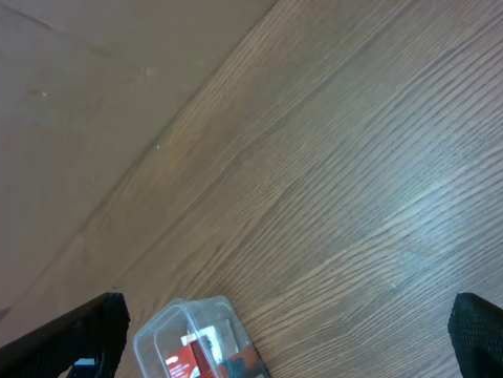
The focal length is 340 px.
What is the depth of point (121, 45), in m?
0.475
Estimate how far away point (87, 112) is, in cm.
54.0
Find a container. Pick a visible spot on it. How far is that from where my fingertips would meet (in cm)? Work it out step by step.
Where the fingertips would meet: pixel (283, 312), depth ≈ 9.5 cm
Container: pixel (186, 348), depth ≈ 50.8 cm
Forward = object depth - fingertip depth = 50.8 - 9.5 = 41.3 cm
Right of the fingertips ≈ -14.7 cm
Down from the fingertips ≈ 20.6 cm
Distance = sqrt(forward^2 + right^2 + down^2) = sqrt(41.3^2 + (-14.7)^2 + 20.6^2) = 48.4 cm
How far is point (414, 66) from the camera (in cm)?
42.6
